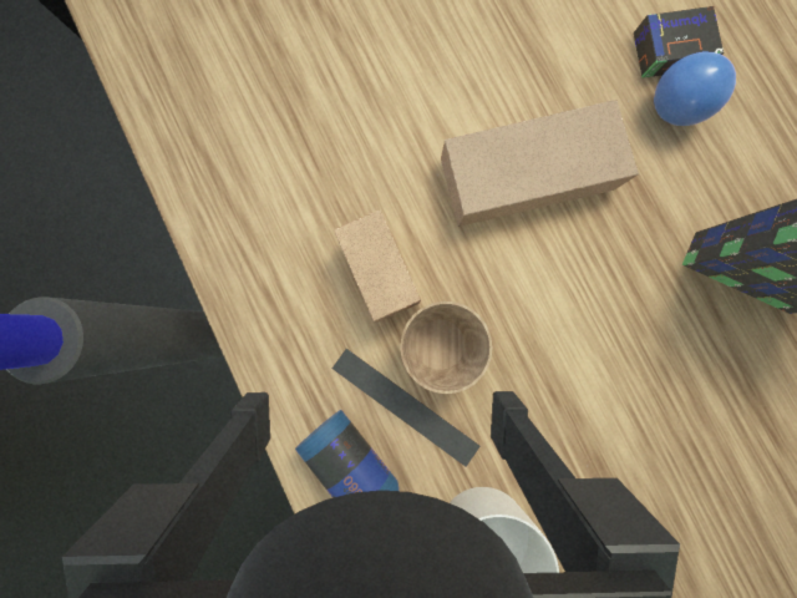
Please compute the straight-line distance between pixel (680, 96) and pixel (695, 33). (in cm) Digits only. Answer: 9.4
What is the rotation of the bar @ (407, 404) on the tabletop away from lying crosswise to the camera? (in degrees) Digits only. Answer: 36
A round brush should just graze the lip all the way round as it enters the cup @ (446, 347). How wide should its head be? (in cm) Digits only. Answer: 7.8
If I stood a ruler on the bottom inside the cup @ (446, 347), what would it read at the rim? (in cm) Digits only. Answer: 6.0
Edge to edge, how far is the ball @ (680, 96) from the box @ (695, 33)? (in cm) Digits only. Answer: 0.7
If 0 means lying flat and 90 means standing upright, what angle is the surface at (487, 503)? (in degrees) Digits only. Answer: 86
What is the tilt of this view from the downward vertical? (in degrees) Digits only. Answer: 5
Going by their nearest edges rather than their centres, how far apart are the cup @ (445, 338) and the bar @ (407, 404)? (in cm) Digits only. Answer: 3.2
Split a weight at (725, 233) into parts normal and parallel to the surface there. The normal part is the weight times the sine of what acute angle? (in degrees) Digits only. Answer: 0
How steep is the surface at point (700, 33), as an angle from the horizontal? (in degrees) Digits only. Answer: 0
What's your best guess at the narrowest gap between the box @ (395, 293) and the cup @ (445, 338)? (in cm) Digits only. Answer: 0.9
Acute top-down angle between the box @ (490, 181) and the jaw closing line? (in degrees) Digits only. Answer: 13
